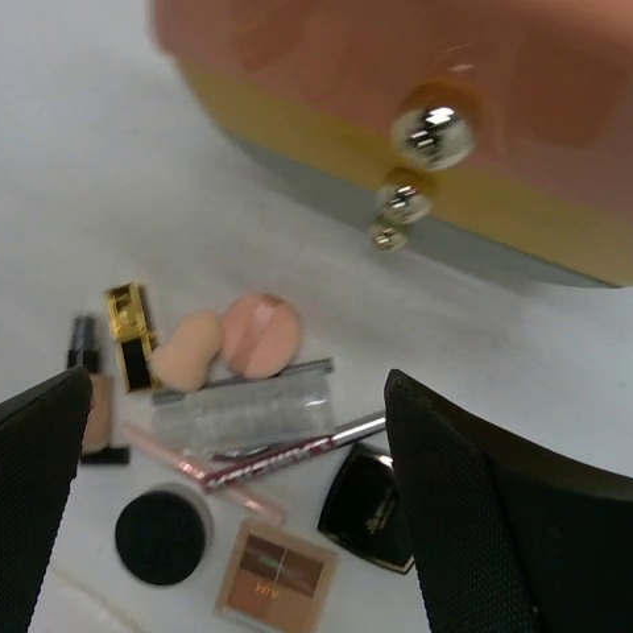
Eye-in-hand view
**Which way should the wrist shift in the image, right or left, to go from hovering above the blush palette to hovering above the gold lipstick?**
Left.

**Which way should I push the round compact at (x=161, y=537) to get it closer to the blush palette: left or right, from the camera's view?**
Right.

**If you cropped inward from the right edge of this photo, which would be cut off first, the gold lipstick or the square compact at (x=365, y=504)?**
The square compact.

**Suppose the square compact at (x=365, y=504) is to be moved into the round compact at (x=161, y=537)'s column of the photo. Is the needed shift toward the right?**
No.

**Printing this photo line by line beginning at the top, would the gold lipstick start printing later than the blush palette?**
No.

